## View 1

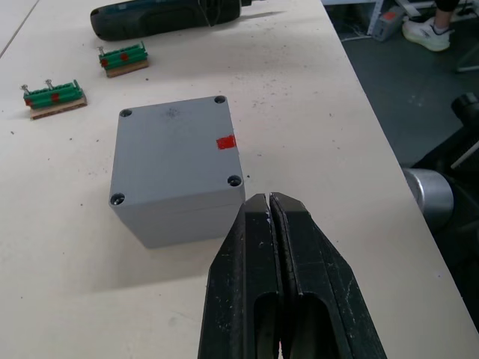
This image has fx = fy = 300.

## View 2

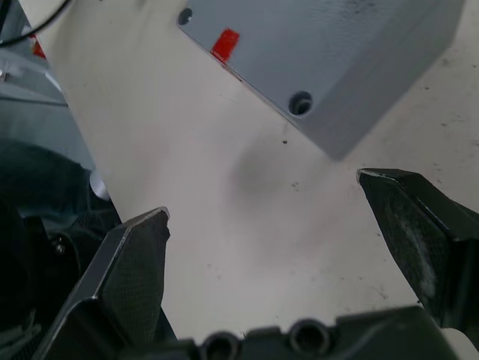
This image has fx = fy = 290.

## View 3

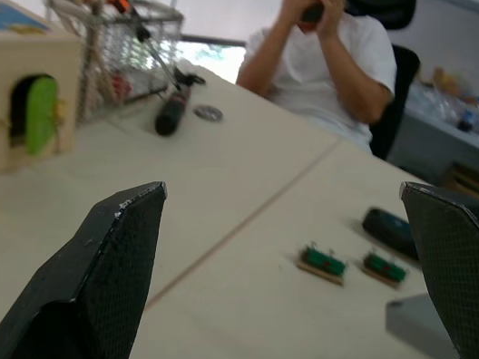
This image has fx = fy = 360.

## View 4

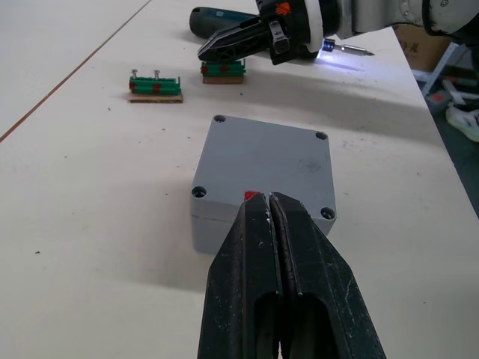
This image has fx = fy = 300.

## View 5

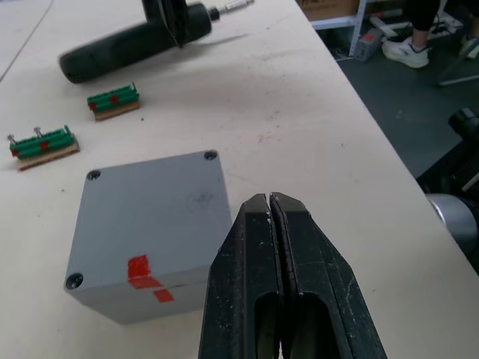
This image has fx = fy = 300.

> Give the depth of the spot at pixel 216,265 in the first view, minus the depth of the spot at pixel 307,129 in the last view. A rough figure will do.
-191 millimeters
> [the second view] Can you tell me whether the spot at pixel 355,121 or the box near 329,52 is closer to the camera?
the box near 329,52
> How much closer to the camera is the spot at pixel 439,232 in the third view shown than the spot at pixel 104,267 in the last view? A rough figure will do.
48 millimeters
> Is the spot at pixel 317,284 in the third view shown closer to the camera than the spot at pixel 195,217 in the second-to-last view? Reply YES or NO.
NO
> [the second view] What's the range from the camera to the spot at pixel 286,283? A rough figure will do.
130 millimeters
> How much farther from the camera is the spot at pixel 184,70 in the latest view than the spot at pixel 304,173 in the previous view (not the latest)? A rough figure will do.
162 millimeters
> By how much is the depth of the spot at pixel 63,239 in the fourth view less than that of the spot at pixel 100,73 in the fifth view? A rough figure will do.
138 millimeters
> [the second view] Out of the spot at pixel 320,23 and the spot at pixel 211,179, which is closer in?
the spot at pixel 320,23
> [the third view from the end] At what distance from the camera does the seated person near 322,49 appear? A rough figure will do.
890 millimeters
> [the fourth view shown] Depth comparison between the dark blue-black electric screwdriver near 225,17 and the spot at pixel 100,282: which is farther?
the dark blue-black electric screwdriver near 225,17
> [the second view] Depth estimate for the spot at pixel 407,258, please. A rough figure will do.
78 millimeters
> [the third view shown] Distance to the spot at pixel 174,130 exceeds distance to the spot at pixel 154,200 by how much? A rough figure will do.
425 millimeters
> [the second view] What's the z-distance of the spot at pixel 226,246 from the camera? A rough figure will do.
146 millimeters
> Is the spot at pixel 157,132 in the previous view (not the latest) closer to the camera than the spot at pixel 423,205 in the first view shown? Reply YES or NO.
YES
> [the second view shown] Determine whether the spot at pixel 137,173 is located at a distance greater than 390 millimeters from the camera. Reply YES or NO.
NO
